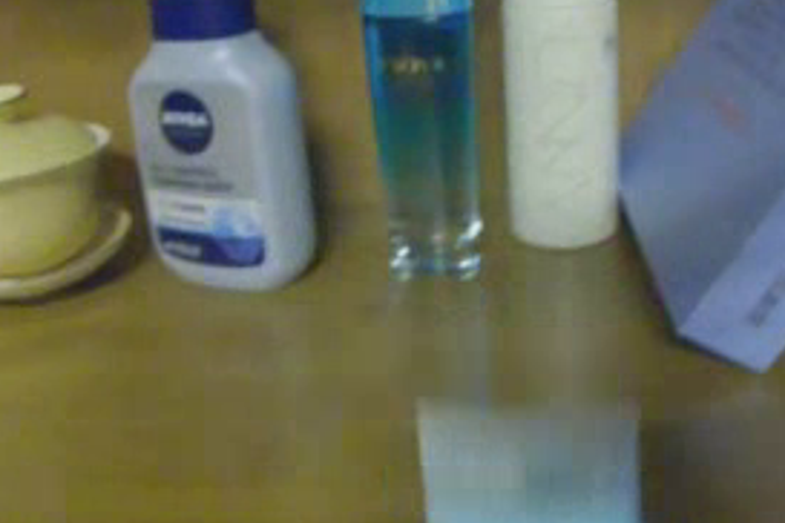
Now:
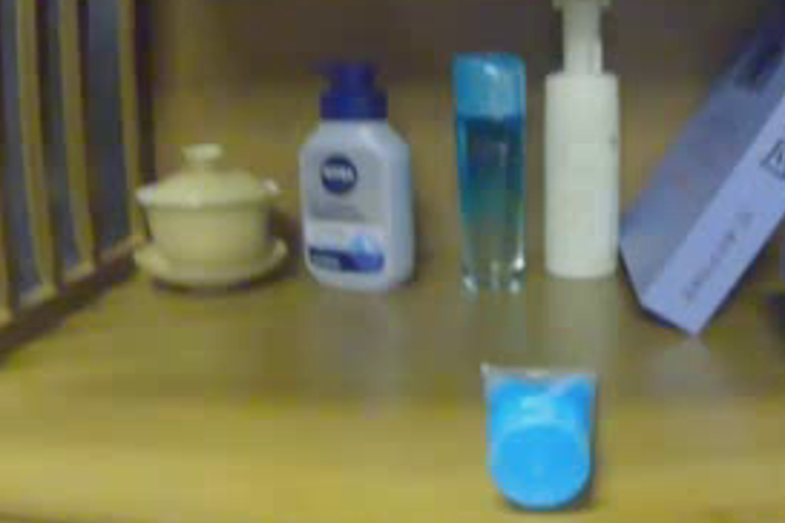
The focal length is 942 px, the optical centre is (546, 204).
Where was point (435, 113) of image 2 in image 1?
[335, 10]
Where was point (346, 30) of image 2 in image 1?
out of view
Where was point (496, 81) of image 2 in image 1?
out of view
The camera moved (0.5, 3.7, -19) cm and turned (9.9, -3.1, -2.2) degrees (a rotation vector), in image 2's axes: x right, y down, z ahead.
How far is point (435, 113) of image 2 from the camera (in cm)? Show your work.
Match in image 1: (335, 10)
Lens distortion: too large to triangulate
Depth by eye ~ 60.3 cm
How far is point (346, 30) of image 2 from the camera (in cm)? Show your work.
Match in image 1: out of view, so can't triangulate
Depth by eye ~ 59.1 cm
